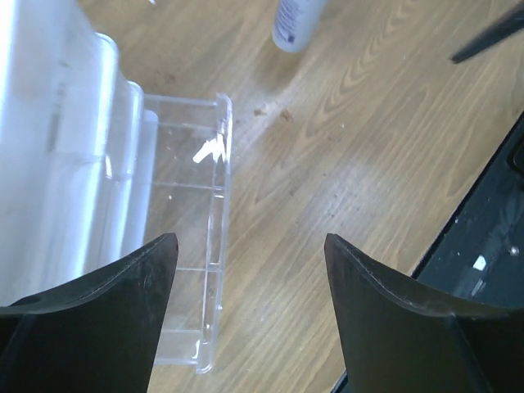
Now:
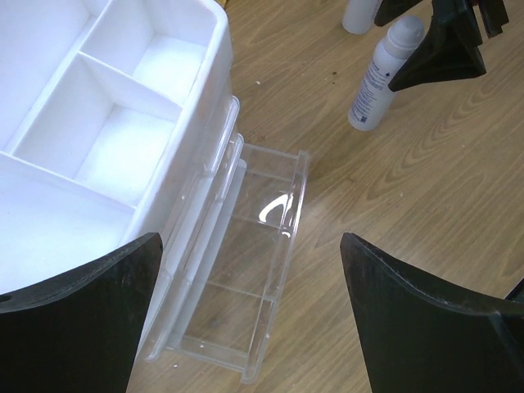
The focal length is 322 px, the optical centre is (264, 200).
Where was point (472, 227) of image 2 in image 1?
[417, 150]
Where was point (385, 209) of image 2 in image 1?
[326, 145]
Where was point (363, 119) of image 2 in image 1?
[290, 39]
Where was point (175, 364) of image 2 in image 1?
hidden
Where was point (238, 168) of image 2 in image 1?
[146, 124]
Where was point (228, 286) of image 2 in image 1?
hidden
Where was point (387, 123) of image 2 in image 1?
[319, 39]
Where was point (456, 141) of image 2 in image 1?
[396, 52]
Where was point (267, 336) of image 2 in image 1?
[219, 307]
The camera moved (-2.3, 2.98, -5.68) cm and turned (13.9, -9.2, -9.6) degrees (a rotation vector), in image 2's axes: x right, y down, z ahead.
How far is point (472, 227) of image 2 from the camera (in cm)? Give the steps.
Same point in image 1: (417, 150)
Lens distortion: small
With the camera's turn undone = (417, 150) rotated by (-13.9, 9.2, 9.6) degrees = (487, 261)
Parallax in y = 261 − 227 = 34 px
Pixels from centre = 261 − 200 = 61 px
Depth = (focal length × move down − pixels from centre × move ahead) ÷ parallax = (322 × 2.98 − 61 × (-5.68)) ÷ 34 = (959.56 − (-346.48)) ÷ 34 = 1306.04 ÷ 34 = 38.4 cm
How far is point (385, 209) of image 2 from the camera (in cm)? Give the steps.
Same point in image 1: (326, 145)
Lens distortion: small
With the camera's turn undone = (326, 145) rotated by (-13.9, 9.2, 9.6) degrees = (383, 239)
Parallax in y = 239 − 209 = 30 px
Pixels from centre = 239 − 200 = 39 px
Depth = (focal length × move down − pixels from centre × move ahead) ÷ parallax = (322 × 2.98 − 39 × (-5.68)) ÷ 30 = (959.56 − (-221.52)) ÷ 30 = 1181.08 ÷ 30 = 39.4 cm
